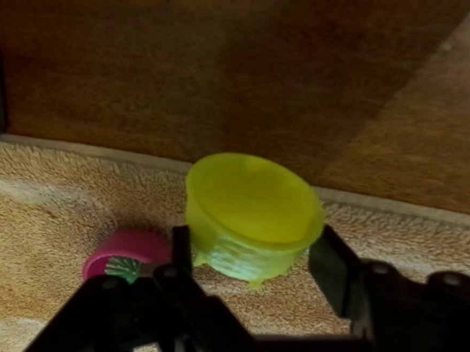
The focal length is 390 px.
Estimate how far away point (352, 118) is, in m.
0.18
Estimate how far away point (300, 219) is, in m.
0.15
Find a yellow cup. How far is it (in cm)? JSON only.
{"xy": [254, 206], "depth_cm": 15.2}
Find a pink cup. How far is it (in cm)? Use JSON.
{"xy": [136, 243], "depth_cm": 23.8}
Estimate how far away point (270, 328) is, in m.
0.28
